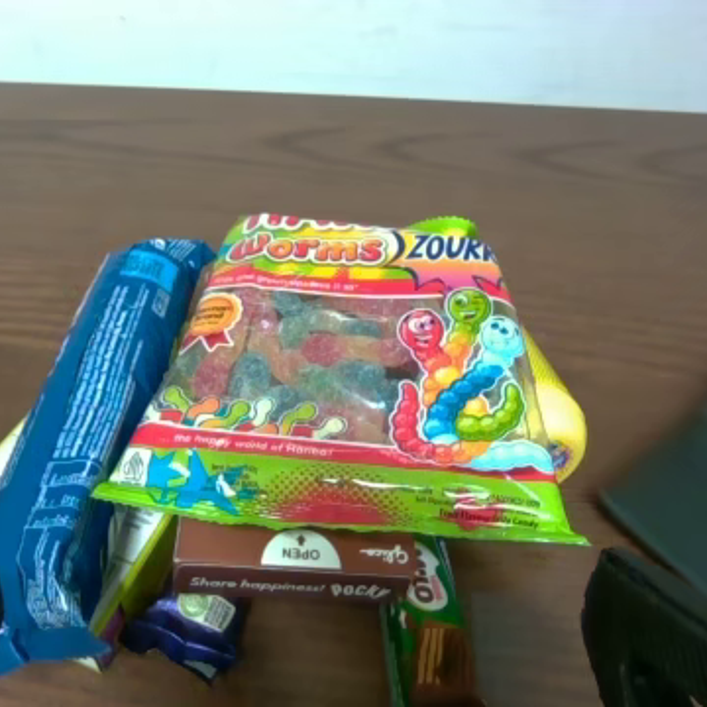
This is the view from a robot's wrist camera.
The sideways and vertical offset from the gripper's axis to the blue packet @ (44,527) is 3 in left and 2 in down.
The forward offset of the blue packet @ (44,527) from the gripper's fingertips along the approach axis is 3 in.
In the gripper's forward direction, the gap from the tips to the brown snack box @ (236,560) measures 3 in.
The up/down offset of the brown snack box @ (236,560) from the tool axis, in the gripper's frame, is 3 in down.
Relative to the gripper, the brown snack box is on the left.
